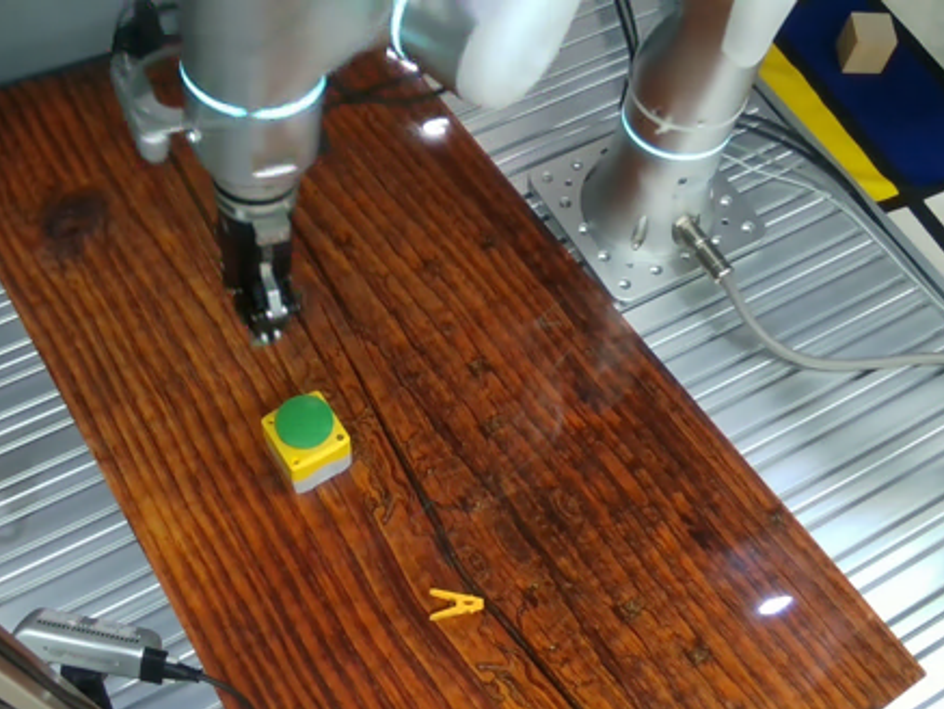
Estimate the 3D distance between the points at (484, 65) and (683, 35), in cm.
40.6
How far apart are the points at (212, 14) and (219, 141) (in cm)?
10.7
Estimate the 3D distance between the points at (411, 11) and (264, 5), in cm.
10.2
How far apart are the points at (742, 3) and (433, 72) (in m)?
0.365
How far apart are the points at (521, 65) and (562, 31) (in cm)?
4.3
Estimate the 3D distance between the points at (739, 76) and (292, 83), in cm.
51.9
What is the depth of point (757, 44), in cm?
94.0
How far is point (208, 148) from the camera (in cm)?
71.4
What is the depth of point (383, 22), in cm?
66.2
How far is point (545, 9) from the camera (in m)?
0.632
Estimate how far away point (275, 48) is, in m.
0.631
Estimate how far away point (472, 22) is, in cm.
63.0
